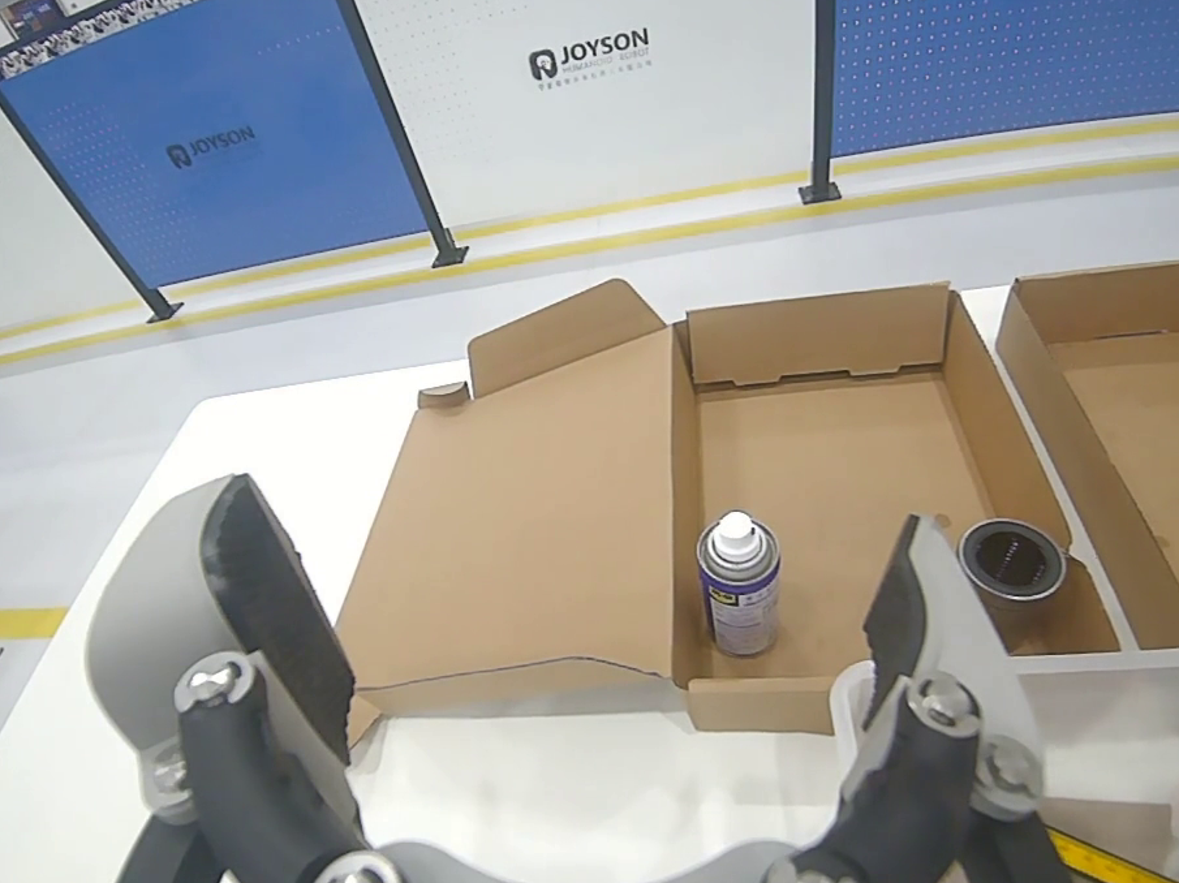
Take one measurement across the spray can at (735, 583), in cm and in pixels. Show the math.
True size ≈ 4.2 cm
Endpoints: (700, 583), (779, 583)
Size in pixels = 779 − 700 = 79 px
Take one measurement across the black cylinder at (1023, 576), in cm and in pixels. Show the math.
True size ≈ 5.2 cm
Endpoints: (988, 520), (1042, 607)
Size in pixels = √((1042 − 988)² + (607 − 520)²) = 102 px
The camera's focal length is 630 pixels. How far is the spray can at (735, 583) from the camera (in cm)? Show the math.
Depth = focal length × true size / size in pixels = 630 × 4.2 / 79 = 33.5 cm
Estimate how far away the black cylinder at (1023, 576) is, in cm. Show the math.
Depth = focal length × true size / size in pixels = 630 × 5.2 / 102 = 32.1 cm
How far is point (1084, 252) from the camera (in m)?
1.735
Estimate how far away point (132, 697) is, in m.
0.087
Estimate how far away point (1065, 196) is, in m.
1.925
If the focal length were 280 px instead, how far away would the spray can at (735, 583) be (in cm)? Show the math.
Depth = focal length × true size / size in pixels = 280 × 4.2 / 79 = 14.9 cm
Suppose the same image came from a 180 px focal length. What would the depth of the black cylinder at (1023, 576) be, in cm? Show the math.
Depth = focal length × true size / size in pixels = 180 × 5.2 / 102 = 9.2 cm
